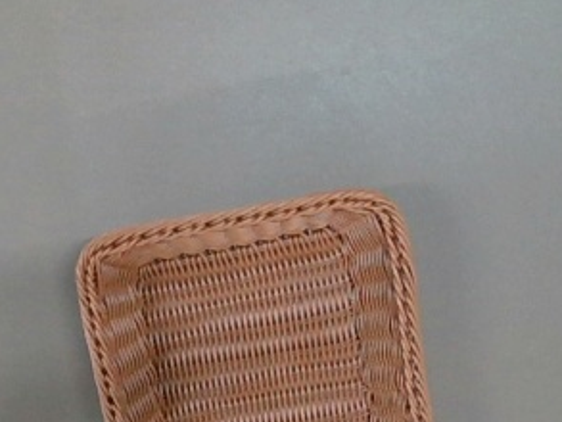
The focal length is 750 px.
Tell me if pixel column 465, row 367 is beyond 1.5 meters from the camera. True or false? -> False
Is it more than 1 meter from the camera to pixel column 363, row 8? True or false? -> False
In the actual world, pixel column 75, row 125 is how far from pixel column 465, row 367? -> 0.371 meters
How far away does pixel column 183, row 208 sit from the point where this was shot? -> 0.593 meters
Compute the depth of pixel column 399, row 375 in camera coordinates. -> 0.560 meters
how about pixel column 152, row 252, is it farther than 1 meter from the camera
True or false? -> False
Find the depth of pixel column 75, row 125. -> 0.583 meters
